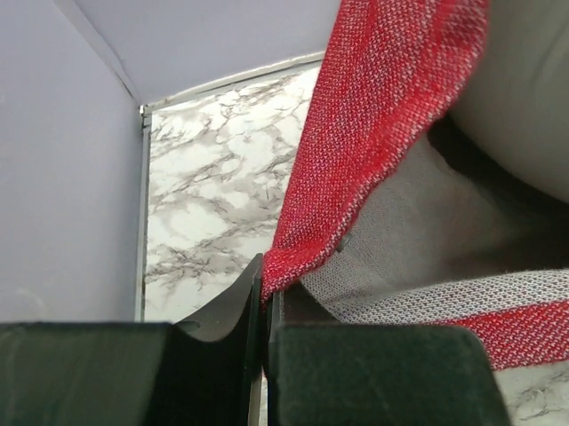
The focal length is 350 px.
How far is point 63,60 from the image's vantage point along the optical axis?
53.3cm

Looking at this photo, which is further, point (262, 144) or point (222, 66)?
point (222, 66)

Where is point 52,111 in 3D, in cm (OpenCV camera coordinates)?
(-33.0, -15.0, 48.4)

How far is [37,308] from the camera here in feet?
1.275

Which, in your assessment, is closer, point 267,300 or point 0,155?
point 267,300

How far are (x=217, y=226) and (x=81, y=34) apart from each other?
0.410 metres

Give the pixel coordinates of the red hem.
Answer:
[373, 132]

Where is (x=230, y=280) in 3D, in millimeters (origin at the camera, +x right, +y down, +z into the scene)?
(-85, 94, 520)

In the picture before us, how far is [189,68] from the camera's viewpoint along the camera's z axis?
70.1 cm

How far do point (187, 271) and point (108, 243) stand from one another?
130mm

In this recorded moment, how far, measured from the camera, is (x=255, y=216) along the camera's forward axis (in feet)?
1.834

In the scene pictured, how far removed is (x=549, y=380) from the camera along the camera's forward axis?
394 millimetres

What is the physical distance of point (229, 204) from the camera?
579 mm

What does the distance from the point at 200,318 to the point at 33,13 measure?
621 mm

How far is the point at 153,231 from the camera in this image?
1.920ft

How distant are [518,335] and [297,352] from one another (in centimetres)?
11.1

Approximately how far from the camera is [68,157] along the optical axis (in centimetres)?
49.4

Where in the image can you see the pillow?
(532, 89)
